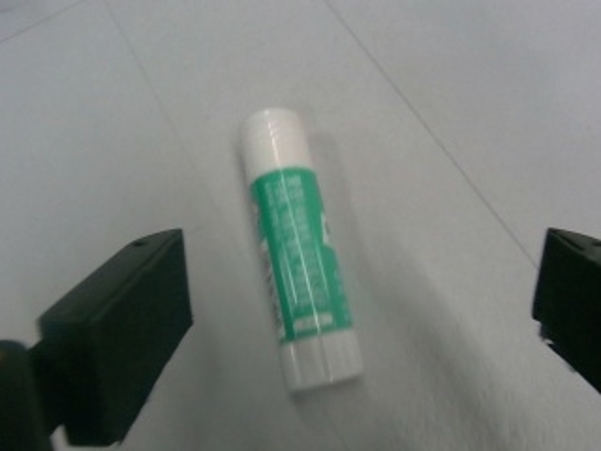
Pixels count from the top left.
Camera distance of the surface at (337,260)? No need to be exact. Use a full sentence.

The picture puts the surface at (337,260) at a depth of 0.15 m.

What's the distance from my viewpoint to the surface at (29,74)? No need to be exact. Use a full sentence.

Looking through the camera, the surface at (29,74) is about 0.20 m away.

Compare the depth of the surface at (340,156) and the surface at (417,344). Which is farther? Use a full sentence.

Depth comparison of the surface at (340,156) and the surface at (417,344): the farther is the surface at (340,156).

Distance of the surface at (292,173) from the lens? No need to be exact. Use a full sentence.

The surface at (292,173) appears at a camera distance of 0.15 m.

